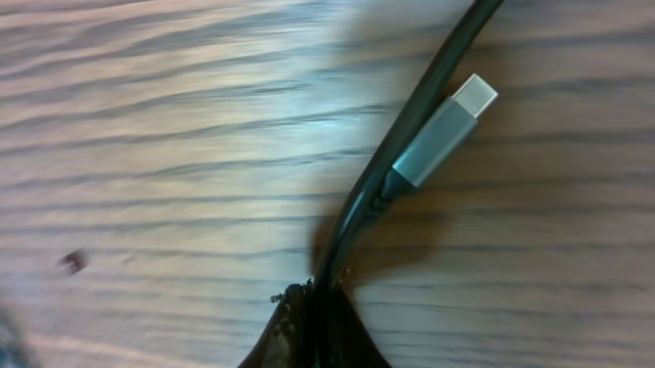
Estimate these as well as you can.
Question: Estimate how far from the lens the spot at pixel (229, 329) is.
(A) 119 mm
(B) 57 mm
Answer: (A)

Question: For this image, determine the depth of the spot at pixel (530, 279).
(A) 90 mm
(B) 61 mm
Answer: (A)

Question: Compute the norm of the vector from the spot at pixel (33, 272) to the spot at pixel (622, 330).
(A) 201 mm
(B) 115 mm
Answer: (A)

